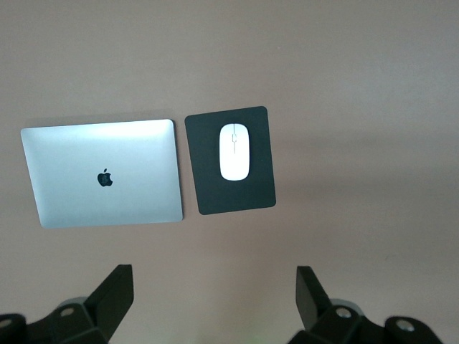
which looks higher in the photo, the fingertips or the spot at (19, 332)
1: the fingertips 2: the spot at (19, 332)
1
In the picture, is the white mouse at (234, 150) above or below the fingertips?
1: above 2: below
1
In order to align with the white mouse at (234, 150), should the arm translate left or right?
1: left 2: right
2
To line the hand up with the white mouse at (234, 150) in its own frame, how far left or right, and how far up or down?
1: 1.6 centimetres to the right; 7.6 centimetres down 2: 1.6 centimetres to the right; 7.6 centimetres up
2
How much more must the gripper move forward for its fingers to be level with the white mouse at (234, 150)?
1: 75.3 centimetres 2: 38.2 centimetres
2
